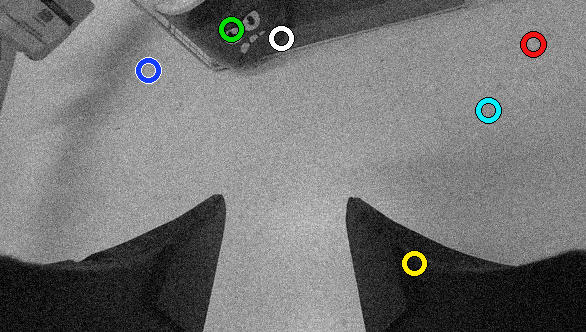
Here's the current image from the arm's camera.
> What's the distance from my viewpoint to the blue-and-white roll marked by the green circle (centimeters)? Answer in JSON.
{"result_cm": 30.4}
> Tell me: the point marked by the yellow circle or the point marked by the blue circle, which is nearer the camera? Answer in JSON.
{"result": "point marked by the yellow circle"}
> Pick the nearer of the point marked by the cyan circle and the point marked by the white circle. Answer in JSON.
{"result": "point marked by the cyan circle"}
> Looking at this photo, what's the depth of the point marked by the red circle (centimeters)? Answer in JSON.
{"result_cm": 24.9}
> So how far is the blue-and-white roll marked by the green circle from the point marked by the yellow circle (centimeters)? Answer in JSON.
{"result_cm": 29.8}
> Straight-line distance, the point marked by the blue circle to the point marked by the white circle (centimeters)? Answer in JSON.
{"result_cm": 24.1}
